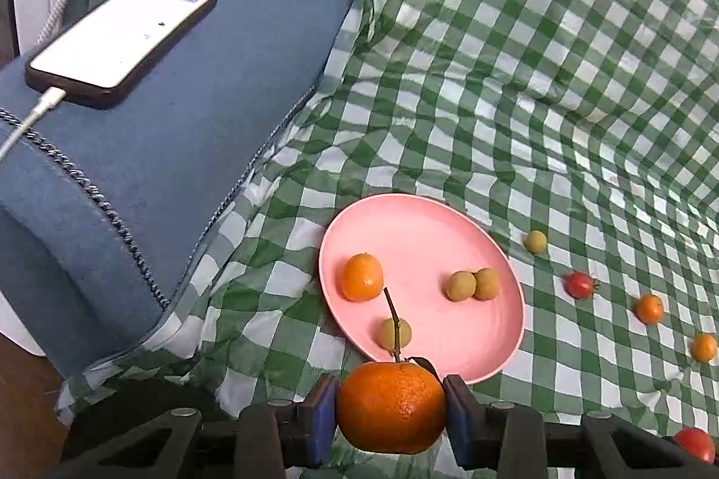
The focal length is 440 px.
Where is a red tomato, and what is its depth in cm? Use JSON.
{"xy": [686, 436], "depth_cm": 20.3}
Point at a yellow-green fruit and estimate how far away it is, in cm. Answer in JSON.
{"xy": [462, 284], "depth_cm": 40.9}
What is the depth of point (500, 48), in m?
0.619
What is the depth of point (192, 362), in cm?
28.1
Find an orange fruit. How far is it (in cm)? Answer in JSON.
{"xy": [389, 406], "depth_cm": 12.7}
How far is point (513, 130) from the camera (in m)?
0.638
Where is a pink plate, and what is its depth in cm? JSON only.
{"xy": [419, 238], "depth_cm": 44.3}
